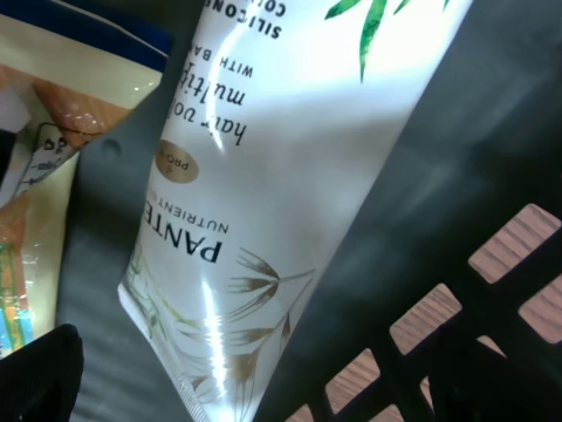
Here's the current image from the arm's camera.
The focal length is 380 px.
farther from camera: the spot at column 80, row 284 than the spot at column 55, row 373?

yes

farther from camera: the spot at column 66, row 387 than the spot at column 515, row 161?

no

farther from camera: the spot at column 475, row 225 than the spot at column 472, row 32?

yes

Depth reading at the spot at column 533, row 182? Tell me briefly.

About 13.2 cm from the camera.

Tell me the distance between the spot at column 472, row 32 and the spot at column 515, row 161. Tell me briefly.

Just about 4.4 cm.

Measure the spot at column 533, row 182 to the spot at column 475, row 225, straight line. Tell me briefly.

Somewhere around 2.2 cm.

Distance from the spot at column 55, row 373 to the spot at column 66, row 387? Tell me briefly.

The distance is about 0.8 cm.

